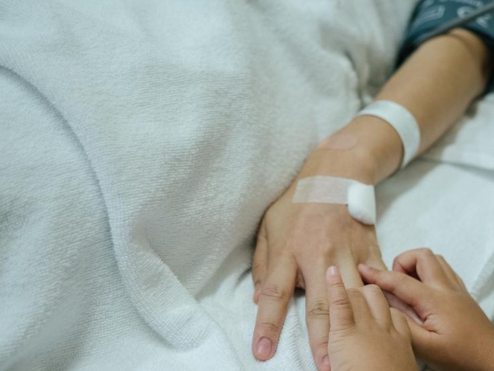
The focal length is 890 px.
**is the medical tape at pixel <339, 195> closer than 1 meter to the camera
Answer yes or no.**
Yes.

**What's the straight distance from the surface at <216, 292> over to the medical tape at pixel <339, 195>? Tell me briefly.**
About 0.123 meters.

**Estimate the camera's range to the surface at <39, 150>. Tell me briefly.**
Around 0.593 meters.

**What's the z-distance of the surface at <216, 292> from the camera? Tell me briefly.**
0.663 meters.

**Less than 1.1 meters between the lens and the surface at <41, 336>? Answer yes or no.**
Yes.

